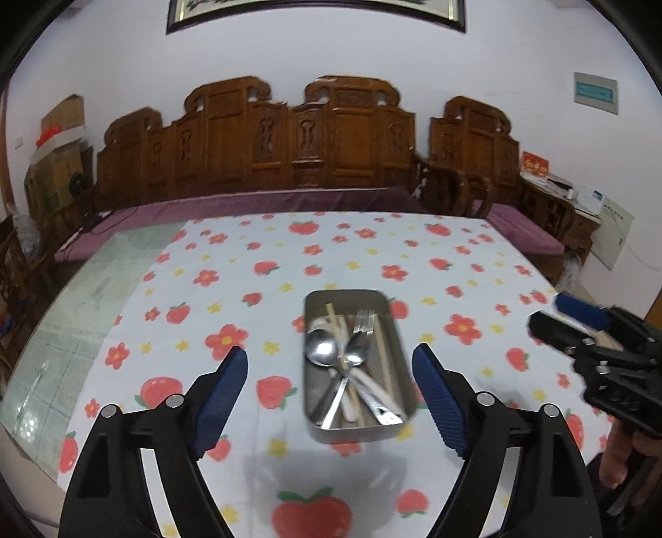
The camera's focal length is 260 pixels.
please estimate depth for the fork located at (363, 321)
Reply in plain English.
I'd estimate 0.395 m.
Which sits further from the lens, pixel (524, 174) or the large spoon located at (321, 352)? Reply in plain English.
The more distant is pixel (524, 174).
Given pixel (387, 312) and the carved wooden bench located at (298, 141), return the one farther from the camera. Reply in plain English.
The carved wooden bench located at (298, 141) lies farther out.
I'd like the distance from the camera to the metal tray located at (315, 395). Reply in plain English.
It's 0.296 m away.
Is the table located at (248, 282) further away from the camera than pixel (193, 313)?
yes
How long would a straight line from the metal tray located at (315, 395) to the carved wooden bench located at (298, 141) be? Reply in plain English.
It comes to 1.275 m.
